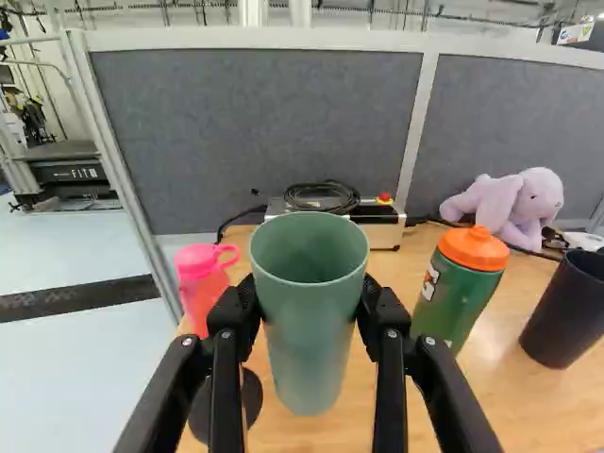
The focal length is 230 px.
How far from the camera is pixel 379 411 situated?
86 mm

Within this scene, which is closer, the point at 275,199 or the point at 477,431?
the point at 477,431

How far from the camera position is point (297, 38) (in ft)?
1.686

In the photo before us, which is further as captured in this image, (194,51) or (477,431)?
(194,51)

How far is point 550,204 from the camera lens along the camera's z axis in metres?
0.502

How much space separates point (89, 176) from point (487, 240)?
125.86 inches

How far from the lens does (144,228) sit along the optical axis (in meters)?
0.698

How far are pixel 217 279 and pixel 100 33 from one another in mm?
644

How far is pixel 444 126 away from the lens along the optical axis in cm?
64.5

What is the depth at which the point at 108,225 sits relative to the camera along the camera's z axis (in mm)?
2124

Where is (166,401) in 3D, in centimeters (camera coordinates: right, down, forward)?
(-5.8, 6.7, 8.8)

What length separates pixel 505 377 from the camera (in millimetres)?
314

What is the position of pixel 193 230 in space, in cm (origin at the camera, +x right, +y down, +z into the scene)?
(-38.2, -1.6, 73.6)

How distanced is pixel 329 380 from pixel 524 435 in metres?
0.284

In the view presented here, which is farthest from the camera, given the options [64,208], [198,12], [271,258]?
[198,12]

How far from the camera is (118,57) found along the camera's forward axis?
0.503 m

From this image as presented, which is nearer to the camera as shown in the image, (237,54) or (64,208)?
(237,54)

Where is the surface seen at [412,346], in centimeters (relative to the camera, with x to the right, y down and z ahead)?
(5.5, 6.0, 12.1)

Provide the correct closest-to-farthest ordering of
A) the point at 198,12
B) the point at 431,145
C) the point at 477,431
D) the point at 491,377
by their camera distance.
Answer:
the point at 477,431, the point at 491,377, the point at 431,145, the point at 198,12

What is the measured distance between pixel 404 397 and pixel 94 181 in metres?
3.237

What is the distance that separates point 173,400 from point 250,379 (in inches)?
9.97

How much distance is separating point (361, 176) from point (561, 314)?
532mm

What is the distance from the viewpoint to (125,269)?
1.550m
